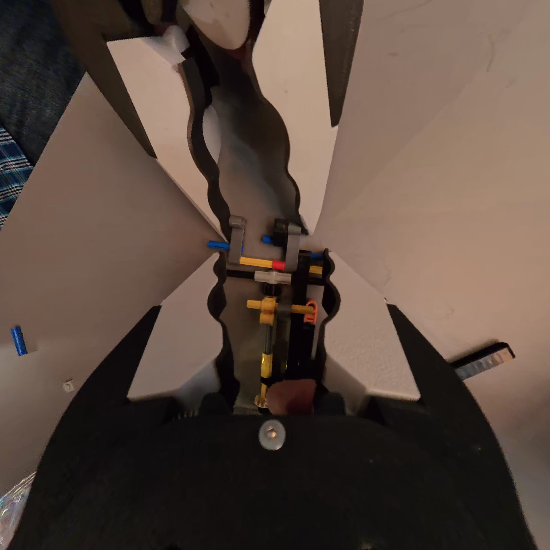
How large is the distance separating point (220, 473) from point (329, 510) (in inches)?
0.80

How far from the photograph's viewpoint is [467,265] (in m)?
0.142

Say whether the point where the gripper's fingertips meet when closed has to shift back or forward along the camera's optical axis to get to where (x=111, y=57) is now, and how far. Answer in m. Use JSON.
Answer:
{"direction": "back", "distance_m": 0.068}

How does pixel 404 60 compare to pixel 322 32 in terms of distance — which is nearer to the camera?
pixel 322 32

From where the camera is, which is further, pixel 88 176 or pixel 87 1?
pixel 88 176

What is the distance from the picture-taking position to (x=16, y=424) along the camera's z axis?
0.199m

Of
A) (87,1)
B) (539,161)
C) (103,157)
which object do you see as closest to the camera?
(87,1)

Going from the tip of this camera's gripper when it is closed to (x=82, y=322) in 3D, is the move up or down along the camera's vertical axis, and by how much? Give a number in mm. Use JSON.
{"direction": "down", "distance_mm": 53}

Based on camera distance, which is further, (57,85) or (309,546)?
(57,85)

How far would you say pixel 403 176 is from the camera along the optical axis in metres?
0.145

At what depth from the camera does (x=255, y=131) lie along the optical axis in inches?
6.19

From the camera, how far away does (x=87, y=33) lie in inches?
3.17

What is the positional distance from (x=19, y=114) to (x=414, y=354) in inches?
12.48

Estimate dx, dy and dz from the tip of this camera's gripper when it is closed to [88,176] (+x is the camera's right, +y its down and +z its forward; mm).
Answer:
(-144, -61, 25)

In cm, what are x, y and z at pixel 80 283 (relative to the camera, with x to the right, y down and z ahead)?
(-15.4, 0.7, 18.3)

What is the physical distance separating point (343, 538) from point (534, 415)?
0.184m

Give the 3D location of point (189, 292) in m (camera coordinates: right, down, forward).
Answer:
(-0.036, 0.007, 0.096)

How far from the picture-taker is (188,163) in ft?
0.364

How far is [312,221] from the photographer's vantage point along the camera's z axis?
13.6 centimetres

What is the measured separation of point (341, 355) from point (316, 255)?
0.090 metres

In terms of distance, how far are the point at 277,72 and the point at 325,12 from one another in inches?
0.81

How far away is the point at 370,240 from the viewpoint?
0.492 feet

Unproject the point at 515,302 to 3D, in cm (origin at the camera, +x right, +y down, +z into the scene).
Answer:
(14.4, 1.6, 13.9)

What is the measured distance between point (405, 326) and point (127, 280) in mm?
187

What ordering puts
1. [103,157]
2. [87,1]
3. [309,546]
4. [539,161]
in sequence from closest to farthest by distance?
1. [309,546]
2. [87,1]
3. [539,161]
4. [103,157]

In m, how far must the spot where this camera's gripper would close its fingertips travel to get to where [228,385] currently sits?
0.102

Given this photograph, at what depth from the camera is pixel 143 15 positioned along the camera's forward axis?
0.271 feet
